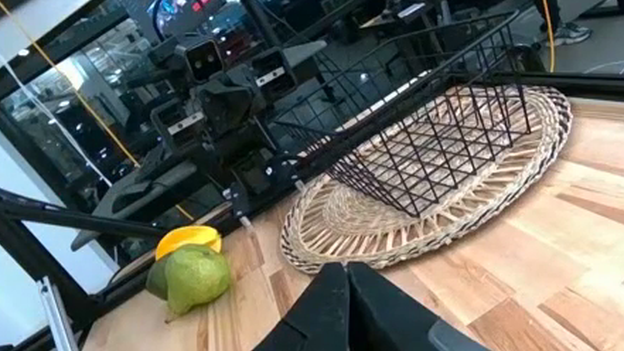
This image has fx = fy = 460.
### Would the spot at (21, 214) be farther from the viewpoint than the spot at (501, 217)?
yes

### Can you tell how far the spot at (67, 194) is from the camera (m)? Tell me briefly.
3.56 metres from the camera.

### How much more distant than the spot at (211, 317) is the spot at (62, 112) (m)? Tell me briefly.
It's 2.88 metres farther away.

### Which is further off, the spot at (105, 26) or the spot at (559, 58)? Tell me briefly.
The spot at (105, 26), by depth.

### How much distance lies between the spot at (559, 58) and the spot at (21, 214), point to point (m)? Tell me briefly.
It's about 3.02 metres.

